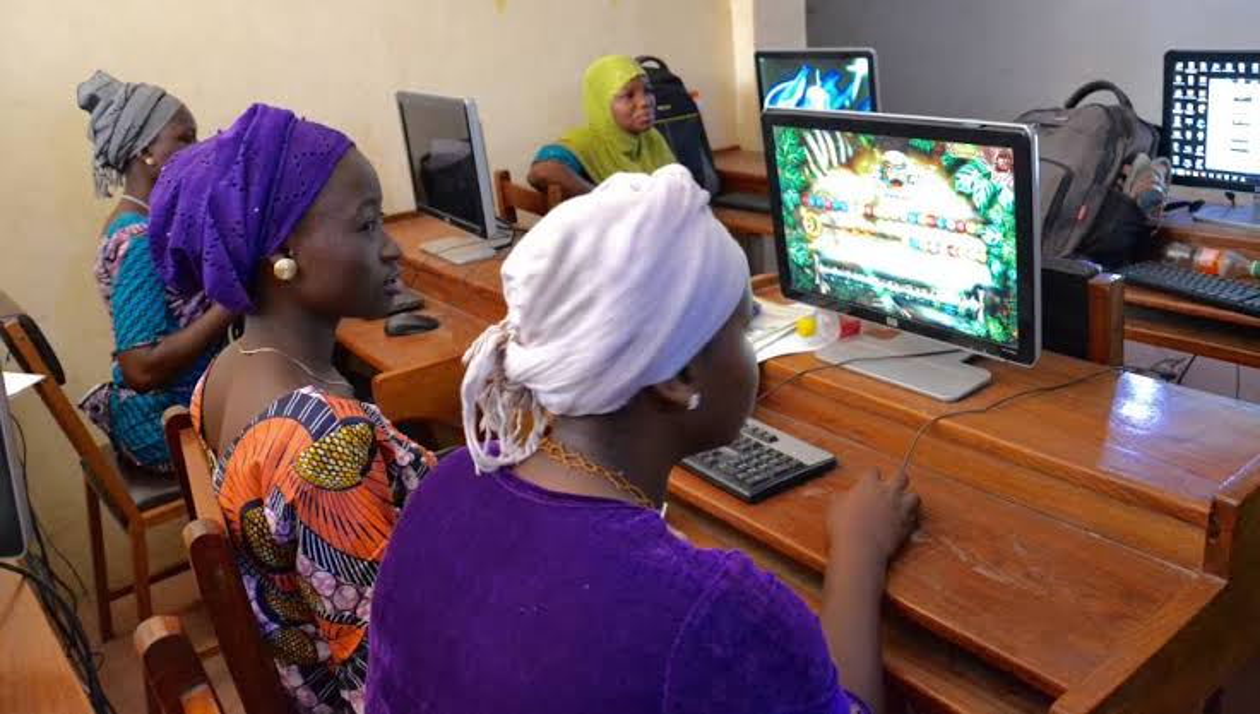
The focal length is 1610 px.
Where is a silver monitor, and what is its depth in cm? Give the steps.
Position in the image: (909, 237)
Edge pixels: (779, 110), (1033, 360)
Apparent size = sqrt((1033 - 779)^2 + (360 - 110)^2) = 356 px
True size: about 51.8 cm
Depth = focal length * true size / apparent size = 1610 * 51.8 / 356 = 234.3 cm
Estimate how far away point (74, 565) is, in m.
3.79
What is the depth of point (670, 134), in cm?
465.0
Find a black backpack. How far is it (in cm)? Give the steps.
Position in the image: (1091, 177)
Edge pixels: (1089, 83), (1094, 261)
Apparent size = sqrt((1094 - 1089)^2 + (261 - 83)^2) = 178 px
True size: about 37.6 cm
Depth = focal length * true size / apparent size = 1610 * 37.6 / 178 = 340.1 cm
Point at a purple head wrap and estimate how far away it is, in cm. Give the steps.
Position in the image: (238, 201)
Edge pixels: (166, 283), (309, 122)
Apparent size = sqrt((309 - 166)^2 + (283 - 122)^2) = 215 px
True size: about 29.1 cm
Depth = focal length * true size / apparent size = 1610 * 29.1 / 215 = 217.9 cm
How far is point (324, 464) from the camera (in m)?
2.01
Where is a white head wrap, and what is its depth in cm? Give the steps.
Position in the image: (600, 309)
Edge pixels: (466, 439), (706, 202)
Apparent size = sqrt((706 - 466)^2 + (439 - 202)^2) = 337 px
True size: about 34.2 cm
Depth = focal length * true size / apparent size = 1610 * 34.2 / 337 = 163.4 cm
